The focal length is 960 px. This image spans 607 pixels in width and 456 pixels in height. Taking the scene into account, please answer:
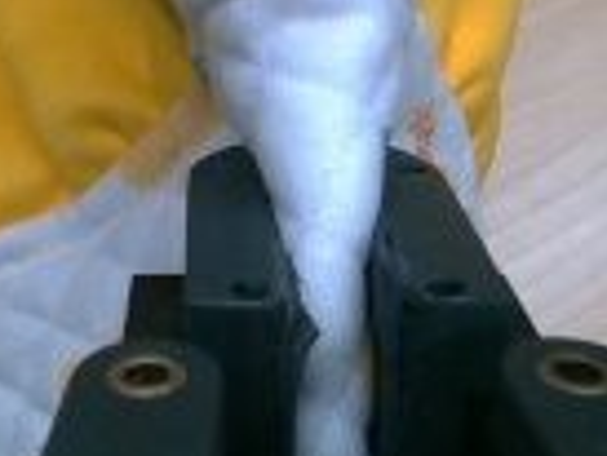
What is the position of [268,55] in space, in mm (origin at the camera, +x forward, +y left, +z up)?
(90, 4, 16)

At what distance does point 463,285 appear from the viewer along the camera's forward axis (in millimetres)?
82

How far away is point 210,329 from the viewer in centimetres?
7.9

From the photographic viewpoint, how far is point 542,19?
13.96 inches

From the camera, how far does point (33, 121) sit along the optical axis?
0.492 feet

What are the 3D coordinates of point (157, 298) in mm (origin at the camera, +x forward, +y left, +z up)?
(93, 14, -7)

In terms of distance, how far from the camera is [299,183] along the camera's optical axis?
9.0cm

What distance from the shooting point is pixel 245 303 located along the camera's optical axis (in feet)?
0.26

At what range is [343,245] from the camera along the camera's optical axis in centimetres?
8.9

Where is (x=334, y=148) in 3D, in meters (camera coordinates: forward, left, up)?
(0.090, -0.003, 0.008)

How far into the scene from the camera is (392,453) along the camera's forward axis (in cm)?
8.4

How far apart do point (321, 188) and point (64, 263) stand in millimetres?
61

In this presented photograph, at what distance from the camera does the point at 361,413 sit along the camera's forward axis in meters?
0.09
